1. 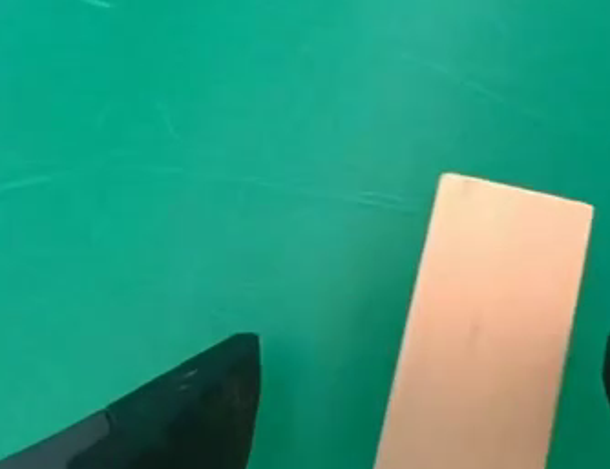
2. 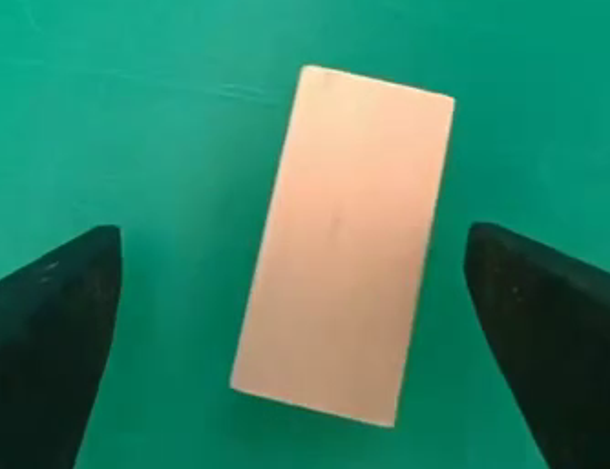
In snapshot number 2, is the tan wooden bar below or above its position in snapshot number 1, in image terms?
above
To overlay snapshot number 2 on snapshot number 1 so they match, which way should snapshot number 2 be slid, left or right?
right
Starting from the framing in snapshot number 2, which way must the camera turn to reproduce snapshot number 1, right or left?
left
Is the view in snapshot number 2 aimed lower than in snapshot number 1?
yes
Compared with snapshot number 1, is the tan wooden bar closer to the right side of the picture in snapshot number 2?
no
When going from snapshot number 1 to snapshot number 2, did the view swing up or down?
down
